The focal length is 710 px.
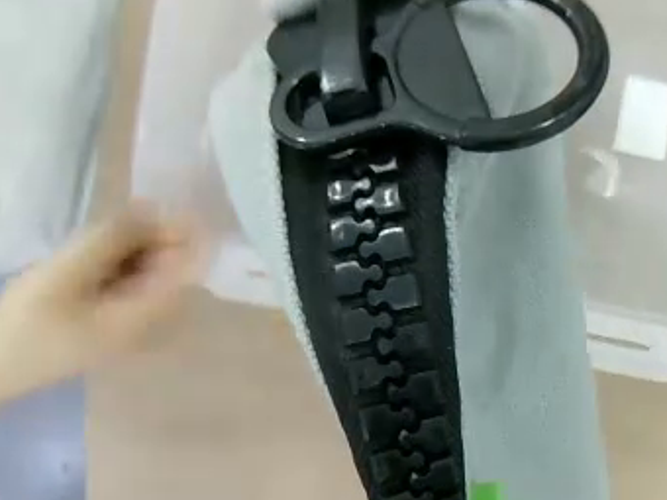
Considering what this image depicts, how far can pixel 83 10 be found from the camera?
0.539m

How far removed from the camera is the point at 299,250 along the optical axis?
0.116m

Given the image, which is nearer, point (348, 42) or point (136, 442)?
point (348, 42)

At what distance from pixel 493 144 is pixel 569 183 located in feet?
1.206

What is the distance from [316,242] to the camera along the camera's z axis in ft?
0.375

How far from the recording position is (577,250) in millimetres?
458

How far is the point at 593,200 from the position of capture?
0.450m

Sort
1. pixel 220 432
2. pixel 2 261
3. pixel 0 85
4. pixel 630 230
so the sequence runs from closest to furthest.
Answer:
pixel 630 230
pixel 0 85
pixel 220 432
pixel 2 261

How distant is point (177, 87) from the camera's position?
1.548 ft

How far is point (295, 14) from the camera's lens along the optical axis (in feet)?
0.431

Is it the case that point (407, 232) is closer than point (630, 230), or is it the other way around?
point (407, 232)

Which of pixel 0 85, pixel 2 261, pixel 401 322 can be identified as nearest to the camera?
pixel 401 322

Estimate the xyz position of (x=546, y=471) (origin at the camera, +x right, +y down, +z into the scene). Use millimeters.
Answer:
(56, 59, 176)

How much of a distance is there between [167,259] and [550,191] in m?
0.256

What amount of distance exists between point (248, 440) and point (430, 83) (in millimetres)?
482

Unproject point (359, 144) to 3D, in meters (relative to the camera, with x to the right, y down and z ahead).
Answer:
(0.004, -0.017, 0.113)

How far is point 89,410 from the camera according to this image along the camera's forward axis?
0.594 metres

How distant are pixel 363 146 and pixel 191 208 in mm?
424

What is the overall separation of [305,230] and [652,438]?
0.444m

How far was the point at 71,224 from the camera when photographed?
0.656m

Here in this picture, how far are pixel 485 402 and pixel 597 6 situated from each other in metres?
0.353

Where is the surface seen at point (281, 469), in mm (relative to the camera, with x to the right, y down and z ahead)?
(-44, 174, 551)

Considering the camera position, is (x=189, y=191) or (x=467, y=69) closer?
(x=467, y=69)
